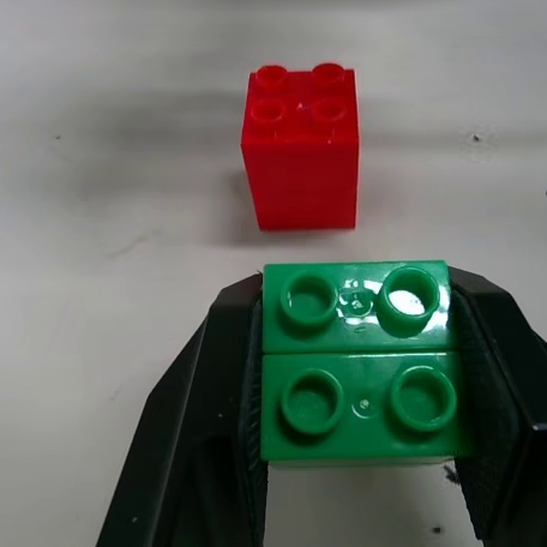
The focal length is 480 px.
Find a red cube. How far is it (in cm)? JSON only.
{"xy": [301, 118], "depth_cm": 12.4}
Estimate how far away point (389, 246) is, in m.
0.14
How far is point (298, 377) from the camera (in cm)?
7.5
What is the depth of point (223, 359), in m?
0.07
